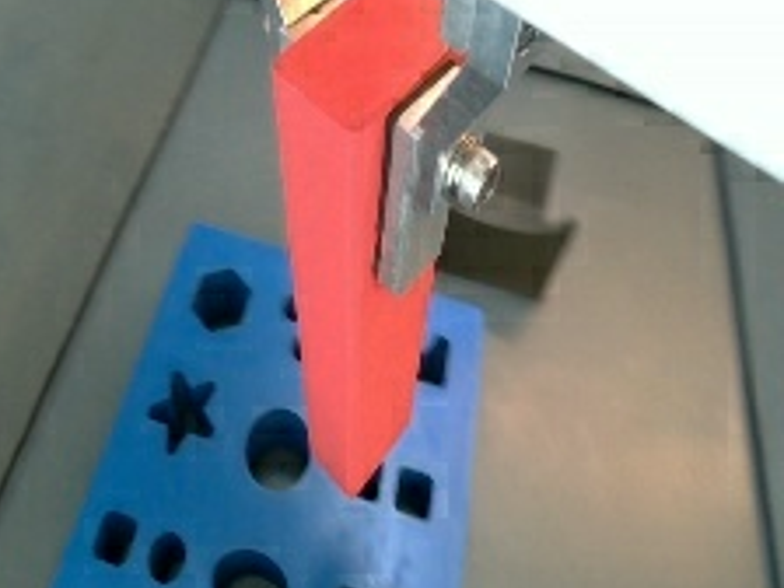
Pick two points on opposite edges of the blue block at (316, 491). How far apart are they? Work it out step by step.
Real span ≈ 22.4 cm
Edge pixels: (121, 416), (464, 548)
Apparent span = √((464 - 121)² + (548 - 416)²) = 368 px
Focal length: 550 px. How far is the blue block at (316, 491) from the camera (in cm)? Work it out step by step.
Depth = focal length · real span / apparent span = 550 · 22.4 / 368 = 33.5 cm
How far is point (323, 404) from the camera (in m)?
0.203
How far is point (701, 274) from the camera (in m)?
0.484
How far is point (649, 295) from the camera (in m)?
0.472
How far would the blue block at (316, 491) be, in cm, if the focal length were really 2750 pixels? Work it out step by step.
Depth = focal length · real span / apparent span = 2750 · 22.4 / 368 = 167.4 cm
